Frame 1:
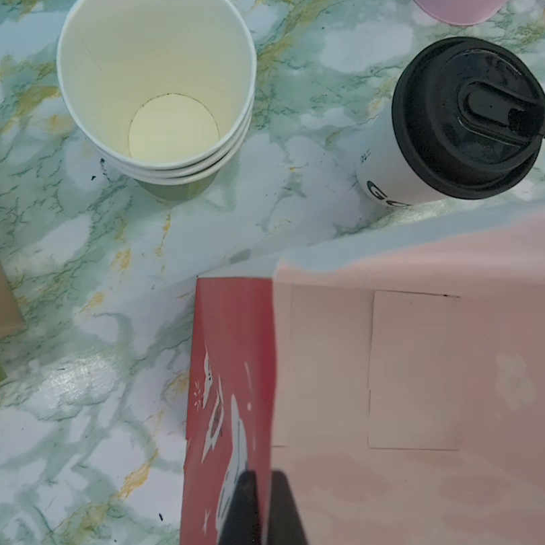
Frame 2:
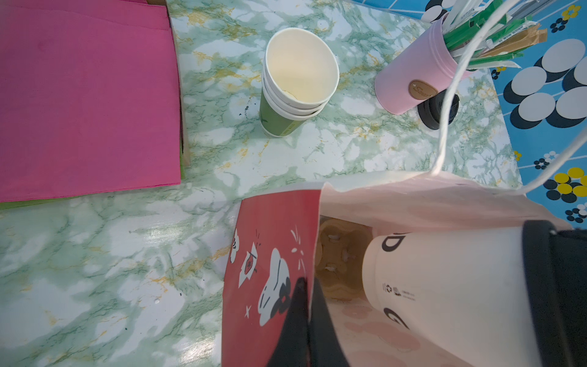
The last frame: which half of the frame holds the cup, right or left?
right
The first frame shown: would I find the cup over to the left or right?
left
